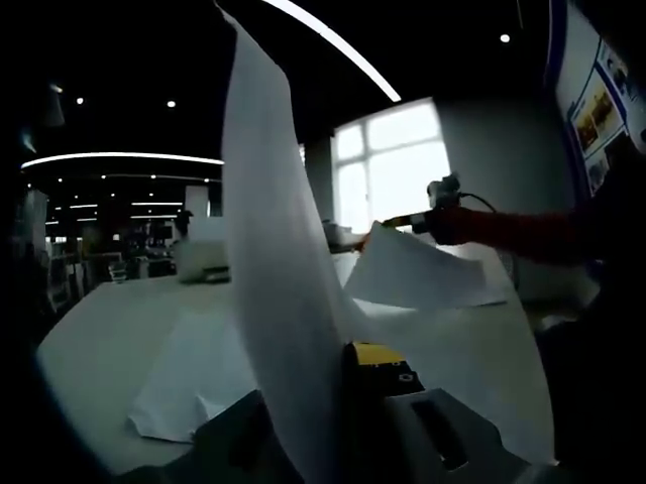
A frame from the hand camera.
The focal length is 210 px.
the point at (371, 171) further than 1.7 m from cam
Yes.
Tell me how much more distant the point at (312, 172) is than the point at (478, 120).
About 1.52 m further away.
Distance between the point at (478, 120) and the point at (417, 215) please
It comes to 2.52 m.
